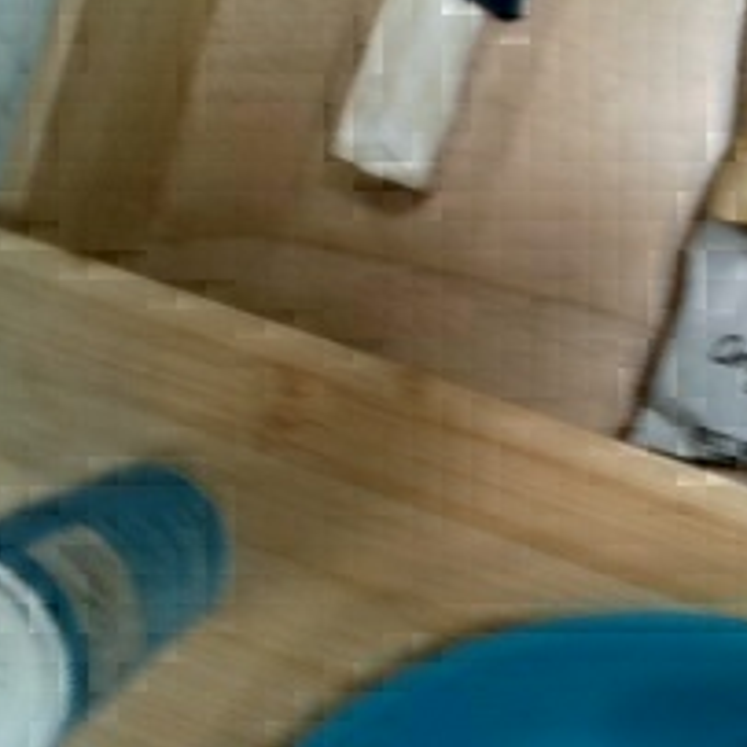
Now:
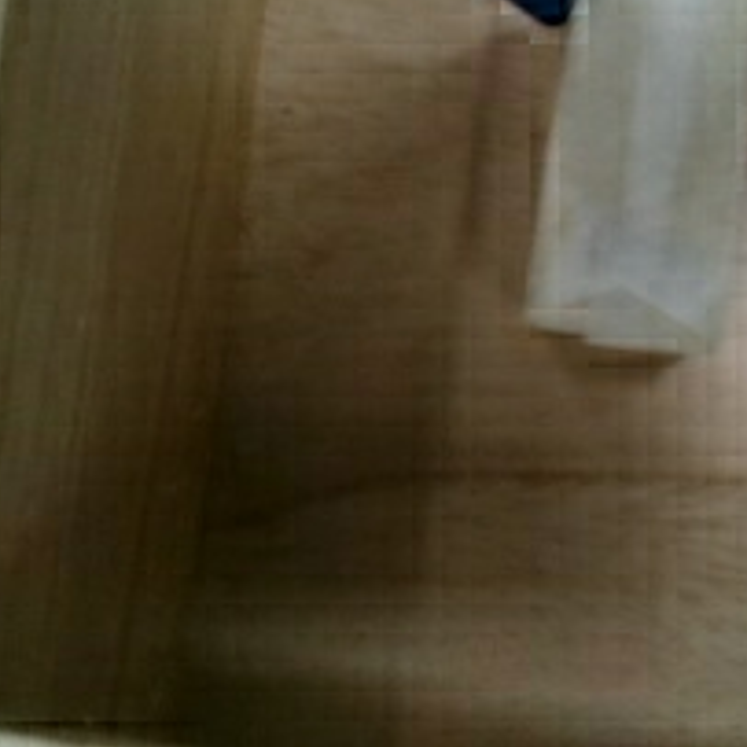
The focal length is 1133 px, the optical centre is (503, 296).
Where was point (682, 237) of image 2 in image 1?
[418, 125]
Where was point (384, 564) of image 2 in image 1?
[240, 278]
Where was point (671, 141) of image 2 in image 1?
[422, 75]
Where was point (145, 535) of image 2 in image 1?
[112, 225]
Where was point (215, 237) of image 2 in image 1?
[180, 76]
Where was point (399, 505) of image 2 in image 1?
[254, 248]
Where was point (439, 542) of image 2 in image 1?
[273, 272]
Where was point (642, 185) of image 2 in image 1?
[403, 94]
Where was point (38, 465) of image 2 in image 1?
[72, 162]
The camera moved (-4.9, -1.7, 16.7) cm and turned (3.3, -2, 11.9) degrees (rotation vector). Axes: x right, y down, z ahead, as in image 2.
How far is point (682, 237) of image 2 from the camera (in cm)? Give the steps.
Match in image 1: (418, 125)
Lens distortion: small
With the camera's turn undone = (418, 125) rotated by (-3.3, 2, -11.9) degrees = (431, 208)
Shift in x = 431 - 682 = -251 px
Pixels from centre = 431 - 503 = -72 px
Depth = (focal length × move right - pixels from centre × move ahead) / shift = (1133 × (-4.9) - (-72) × 16.7) / (-251) = (-5551.7 - (-1202.4)) / (-251) = -4349.3 / (-251) = 17.3 cm
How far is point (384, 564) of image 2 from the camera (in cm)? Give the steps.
Match in image 1: (240, 278)
Lens distortion: small
With the camera's turn undone = (240, 278) rotated by (-3.3, 2, -11.9) degrees = (289, 393)
Shift in y = 393 - 564 = -171 px
Pixels from centre = 393 - 296 = 97 px
Depth = (focal length × move down - pixels from centre × move ahead) / shift = (1133 × (-1.7) - 97 × 16.7) / (-171) = (-1926.1 - 1619.9) / (-171) = -3546 / (-171) = 20.7 cm
